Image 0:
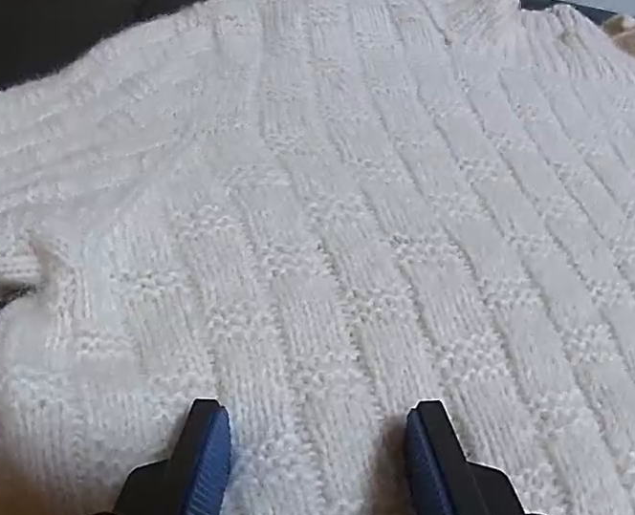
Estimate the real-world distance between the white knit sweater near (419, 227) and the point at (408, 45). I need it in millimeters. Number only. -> 115
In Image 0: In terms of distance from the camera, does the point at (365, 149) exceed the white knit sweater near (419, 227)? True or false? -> true
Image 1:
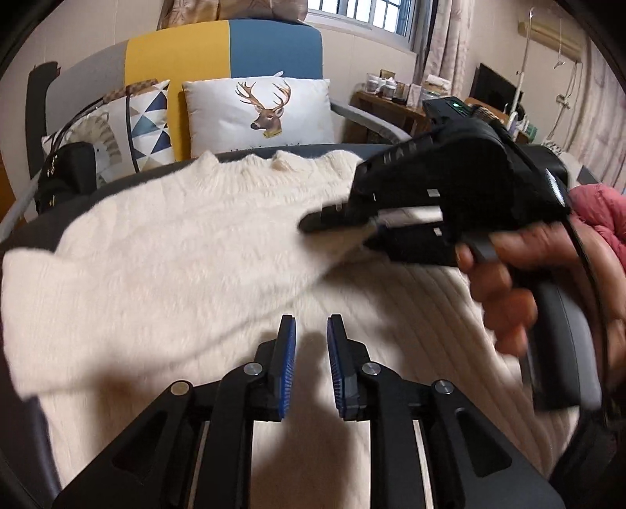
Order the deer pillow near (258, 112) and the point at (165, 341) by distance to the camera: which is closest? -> point at (165, 341)
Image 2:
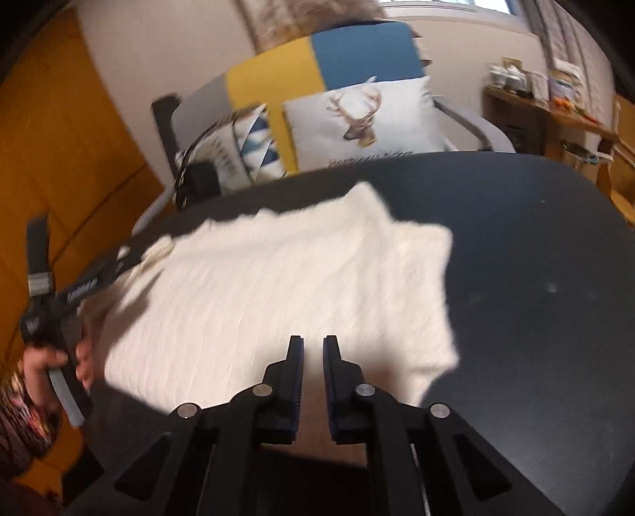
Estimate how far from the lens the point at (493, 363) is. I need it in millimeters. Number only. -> 129
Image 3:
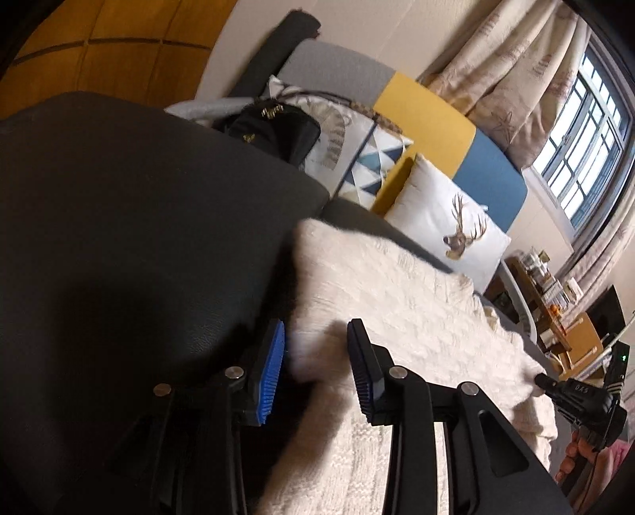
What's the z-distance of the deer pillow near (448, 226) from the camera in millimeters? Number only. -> 692
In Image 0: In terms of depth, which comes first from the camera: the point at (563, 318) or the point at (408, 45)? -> point at (563, 318)
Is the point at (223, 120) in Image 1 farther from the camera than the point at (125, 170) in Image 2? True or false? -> false
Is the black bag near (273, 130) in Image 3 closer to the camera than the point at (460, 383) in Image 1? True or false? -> false
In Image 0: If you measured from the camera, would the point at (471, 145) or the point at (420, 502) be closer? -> point at (420, 502)
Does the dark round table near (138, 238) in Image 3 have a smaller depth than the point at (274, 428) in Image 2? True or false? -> false
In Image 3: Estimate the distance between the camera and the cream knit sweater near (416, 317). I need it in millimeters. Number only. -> 185
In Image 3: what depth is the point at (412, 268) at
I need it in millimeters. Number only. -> 248
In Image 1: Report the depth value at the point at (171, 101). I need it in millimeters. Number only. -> 553
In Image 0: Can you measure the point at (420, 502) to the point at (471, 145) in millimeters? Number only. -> 135
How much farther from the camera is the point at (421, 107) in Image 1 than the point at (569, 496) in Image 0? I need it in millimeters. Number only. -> 873
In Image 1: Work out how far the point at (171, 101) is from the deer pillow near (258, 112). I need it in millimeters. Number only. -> 304
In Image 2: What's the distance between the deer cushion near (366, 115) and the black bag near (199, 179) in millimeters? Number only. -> 604
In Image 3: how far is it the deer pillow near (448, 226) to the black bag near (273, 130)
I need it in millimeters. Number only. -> 597
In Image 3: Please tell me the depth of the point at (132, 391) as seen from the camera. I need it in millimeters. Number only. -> 86
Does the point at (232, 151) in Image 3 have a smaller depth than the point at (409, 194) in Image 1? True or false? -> false
